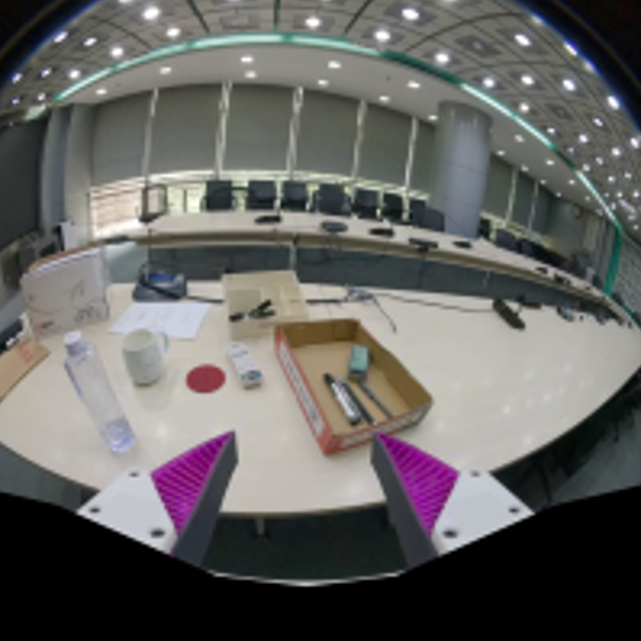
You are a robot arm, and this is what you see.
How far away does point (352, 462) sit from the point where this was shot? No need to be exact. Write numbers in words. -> forty-five centimetres
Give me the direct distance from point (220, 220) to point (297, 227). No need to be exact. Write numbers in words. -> sixty-seven centimetres
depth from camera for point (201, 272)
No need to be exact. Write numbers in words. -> two hundred eighty-seven centimetres
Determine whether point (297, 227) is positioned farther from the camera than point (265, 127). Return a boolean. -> false
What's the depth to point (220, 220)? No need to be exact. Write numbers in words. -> two hundred sixteen centimetres
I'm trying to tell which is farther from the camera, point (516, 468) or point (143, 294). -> point (516, 468)
